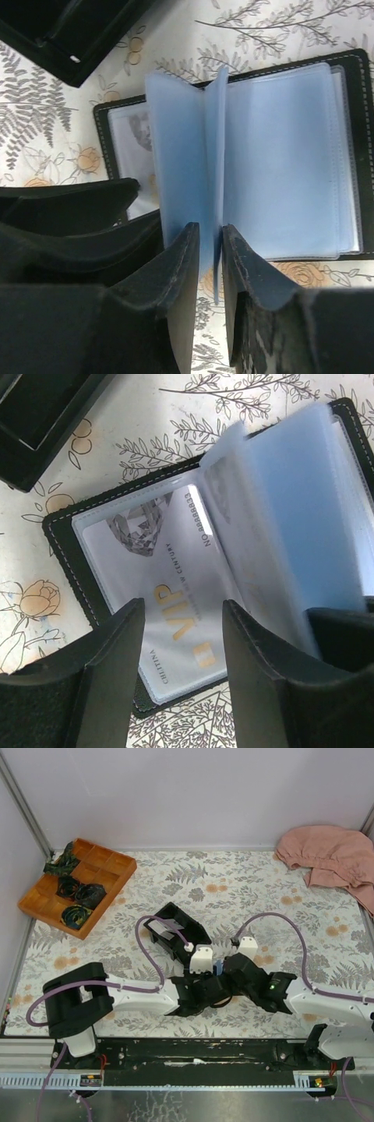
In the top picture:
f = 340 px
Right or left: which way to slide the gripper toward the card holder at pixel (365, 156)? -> right
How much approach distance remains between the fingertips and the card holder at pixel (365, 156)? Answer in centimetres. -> approx. 4 centimeters
